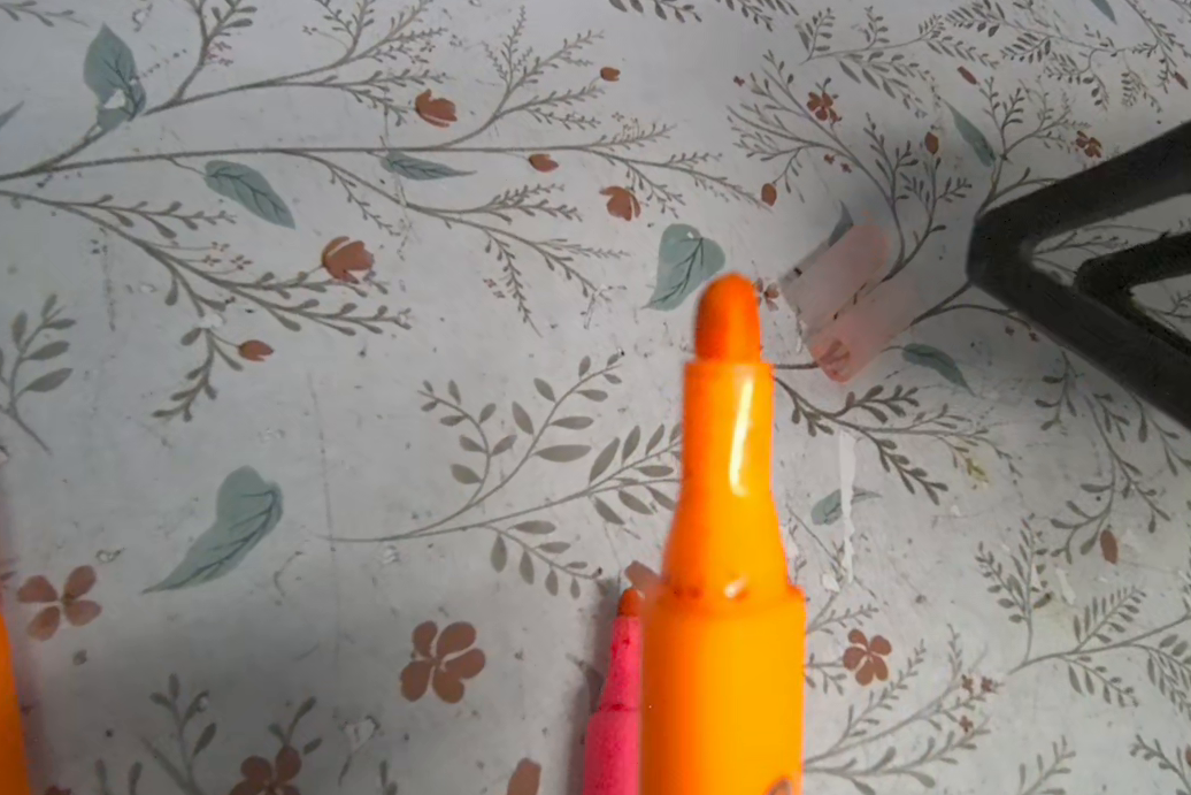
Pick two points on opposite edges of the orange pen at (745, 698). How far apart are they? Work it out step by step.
Real span: about 1.3 cm
Endpoints: (642, 695), (802, 700)
Apparent span = sqrt((802 - 642)^2 + (700 - 695)^2) = 160 px
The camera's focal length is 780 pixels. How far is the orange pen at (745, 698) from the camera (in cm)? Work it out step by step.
Depth = focal length * real span / apparent span = 780 * 1.3 / 160 = 6.3 cm
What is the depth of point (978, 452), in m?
0.243
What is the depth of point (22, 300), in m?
0.157
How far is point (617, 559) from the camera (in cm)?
18.4
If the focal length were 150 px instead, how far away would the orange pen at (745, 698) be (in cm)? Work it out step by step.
Depth = focal length * real span / apparent span = 150 * 1.3 / 160 = 1.2 cm
